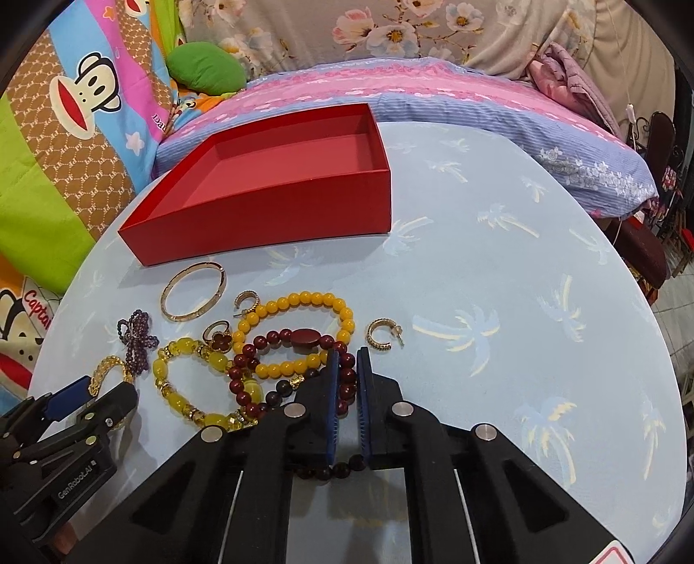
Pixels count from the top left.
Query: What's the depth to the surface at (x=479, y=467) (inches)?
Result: 2
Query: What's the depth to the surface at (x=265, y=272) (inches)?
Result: 7
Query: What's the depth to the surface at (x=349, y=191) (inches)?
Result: 6
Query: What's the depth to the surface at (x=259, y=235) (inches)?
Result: 7
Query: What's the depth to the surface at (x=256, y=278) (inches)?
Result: 7
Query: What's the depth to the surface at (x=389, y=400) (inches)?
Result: 3
